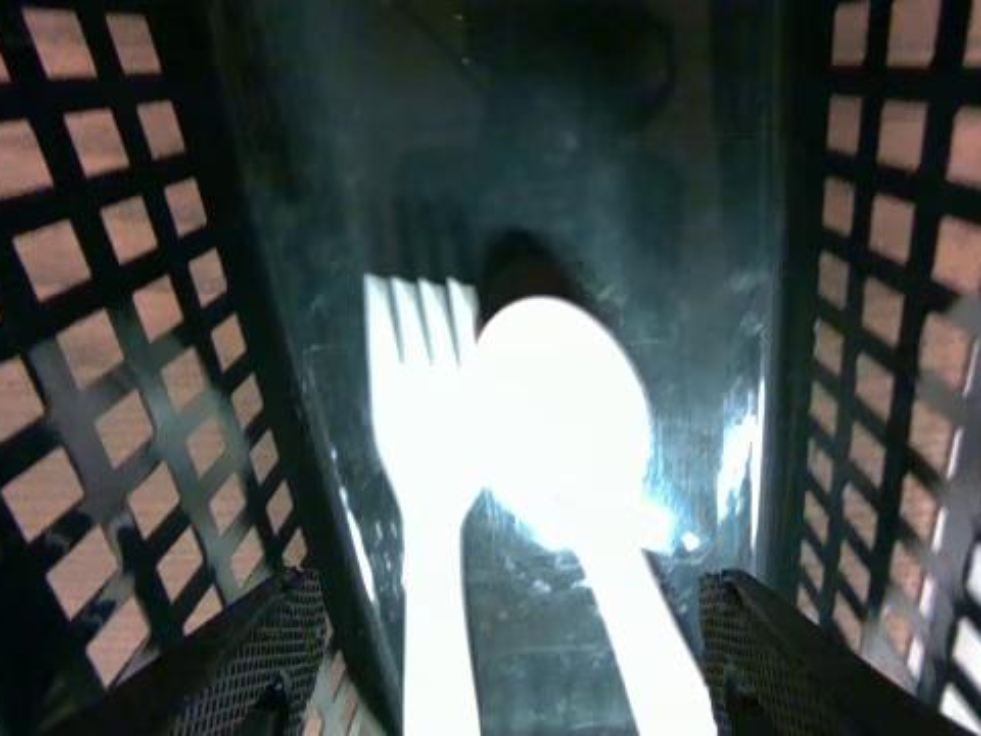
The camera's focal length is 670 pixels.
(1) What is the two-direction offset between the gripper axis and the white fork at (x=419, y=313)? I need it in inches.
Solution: left 0.6 inches, up 0.9 inches
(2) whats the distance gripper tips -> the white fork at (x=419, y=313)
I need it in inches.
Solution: approximately 2.4 inches
